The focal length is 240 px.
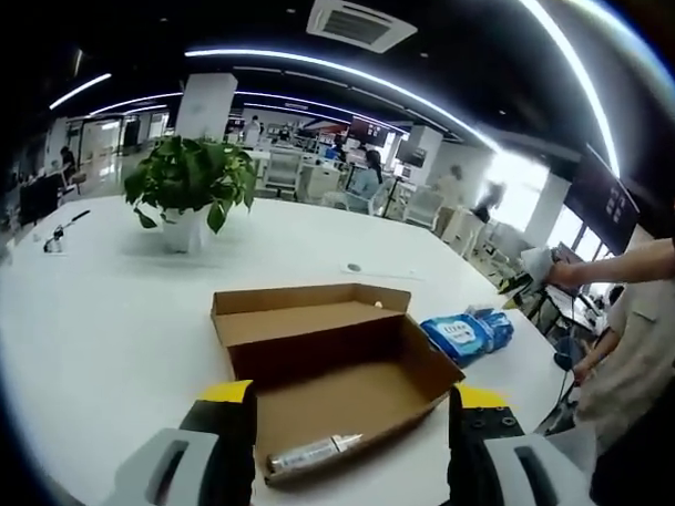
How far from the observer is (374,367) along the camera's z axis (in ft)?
1.182

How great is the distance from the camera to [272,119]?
554.8cm

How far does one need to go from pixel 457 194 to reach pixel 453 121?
195.7 centimetres

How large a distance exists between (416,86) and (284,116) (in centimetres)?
381.5

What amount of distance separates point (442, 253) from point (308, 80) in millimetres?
5089

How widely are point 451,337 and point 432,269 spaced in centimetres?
43.1

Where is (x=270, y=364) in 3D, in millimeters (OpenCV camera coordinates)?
(-91, 146, 276)

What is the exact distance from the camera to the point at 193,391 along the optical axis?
0.235 metres

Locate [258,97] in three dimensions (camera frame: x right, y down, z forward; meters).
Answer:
(-2.161, -4.220, 5.018)

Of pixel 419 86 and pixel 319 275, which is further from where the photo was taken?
pixel 419 86

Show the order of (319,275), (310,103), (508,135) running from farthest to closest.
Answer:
(310,103) → (508,135) → (319,275)

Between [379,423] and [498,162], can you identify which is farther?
[498,162]

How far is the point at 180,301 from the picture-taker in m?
0.374

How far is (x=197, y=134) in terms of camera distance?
399.9cm

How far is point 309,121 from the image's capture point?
5827 mm

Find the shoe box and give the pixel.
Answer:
(333, 372)

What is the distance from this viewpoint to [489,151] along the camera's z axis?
13.407 feet

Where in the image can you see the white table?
[100, 322]

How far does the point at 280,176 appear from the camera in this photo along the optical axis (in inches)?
119.73
